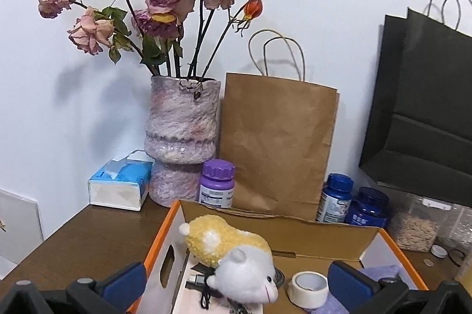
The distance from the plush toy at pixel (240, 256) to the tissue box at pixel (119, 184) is 13 inches.
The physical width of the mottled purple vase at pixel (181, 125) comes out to 5 inches.
